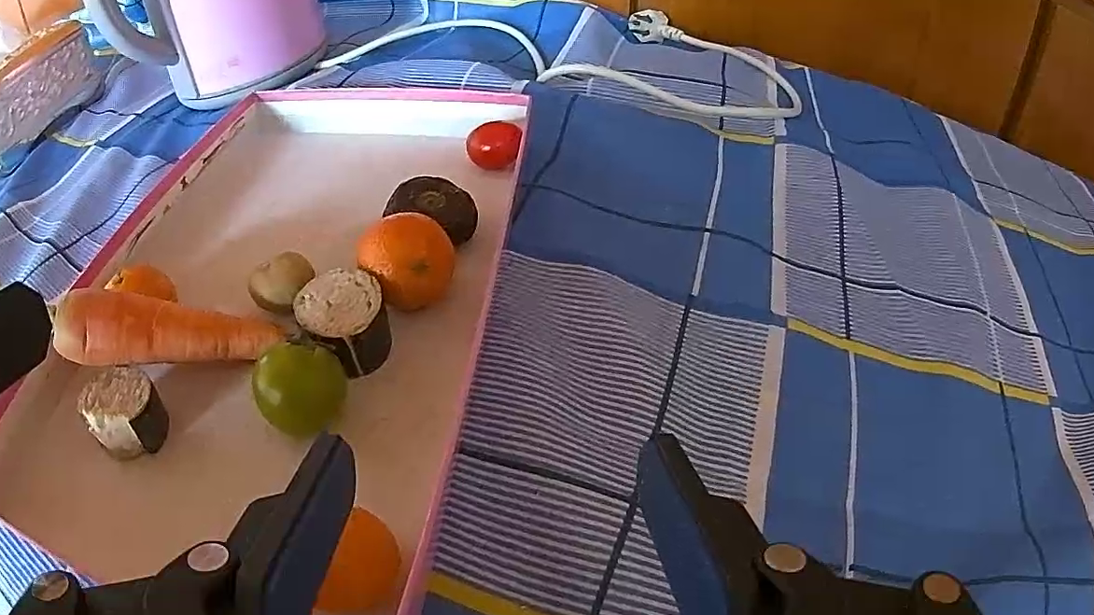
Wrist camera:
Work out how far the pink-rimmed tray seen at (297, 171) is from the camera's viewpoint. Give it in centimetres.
31.5cm

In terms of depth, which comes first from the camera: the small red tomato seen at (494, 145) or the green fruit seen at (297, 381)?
the green fruit

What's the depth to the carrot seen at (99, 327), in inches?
6.8in

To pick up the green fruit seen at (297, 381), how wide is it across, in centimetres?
3.2cm

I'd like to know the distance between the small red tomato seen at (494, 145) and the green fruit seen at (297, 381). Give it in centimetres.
17.0cm

